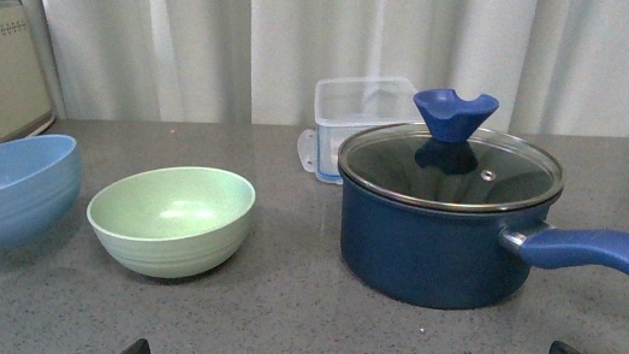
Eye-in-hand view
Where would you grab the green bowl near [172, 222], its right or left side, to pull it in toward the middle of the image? right
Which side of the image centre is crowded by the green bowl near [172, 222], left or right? left
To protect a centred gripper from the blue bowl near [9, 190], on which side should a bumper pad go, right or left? left
